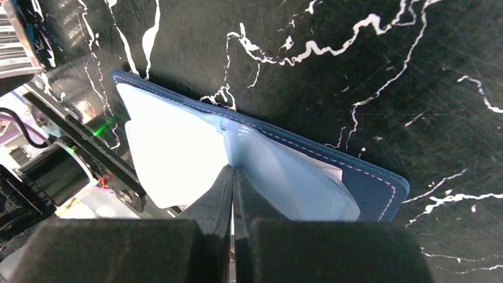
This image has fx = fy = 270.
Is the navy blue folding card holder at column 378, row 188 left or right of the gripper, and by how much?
right: 53 millimeters
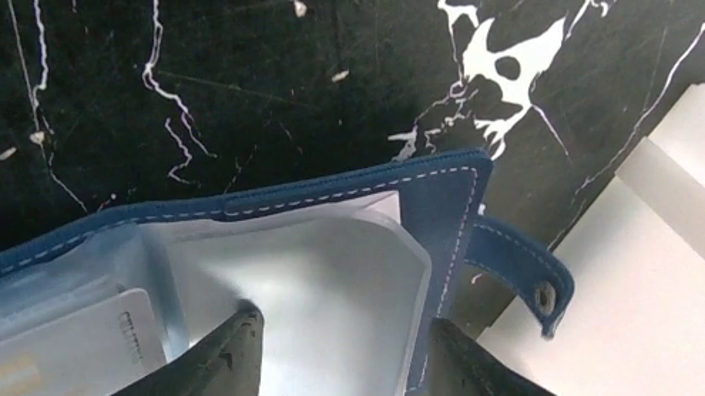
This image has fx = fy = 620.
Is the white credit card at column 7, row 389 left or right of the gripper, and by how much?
left: 61 millimeters
